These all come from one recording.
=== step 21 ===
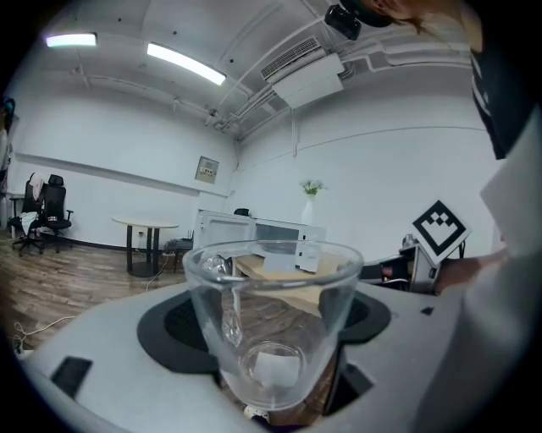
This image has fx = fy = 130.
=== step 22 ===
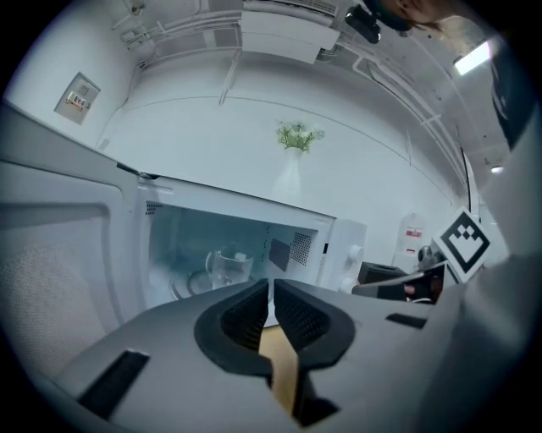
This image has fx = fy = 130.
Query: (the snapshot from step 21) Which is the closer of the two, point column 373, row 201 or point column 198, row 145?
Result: point column 373, row 201
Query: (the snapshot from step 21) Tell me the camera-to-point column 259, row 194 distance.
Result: 2.30 m
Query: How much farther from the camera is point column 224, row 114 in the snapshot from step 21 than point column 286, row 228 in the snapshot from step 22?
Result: 1.99 m
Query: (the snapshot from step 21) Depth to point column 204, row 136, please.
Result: 2.52 m
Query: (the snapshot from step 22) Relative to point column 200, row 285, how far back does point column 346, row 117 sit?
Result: 0.90 m
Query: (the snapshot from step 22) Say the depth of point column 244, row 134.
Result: 1.05 m
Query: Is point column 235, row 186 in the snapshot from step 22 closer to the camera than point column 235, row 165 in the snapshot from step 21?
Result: yes
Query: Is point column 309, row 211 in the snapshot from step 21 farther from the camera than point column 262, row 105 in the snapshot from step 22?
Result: no
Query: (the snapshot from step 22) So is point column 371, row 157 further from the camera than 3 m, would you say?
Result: no
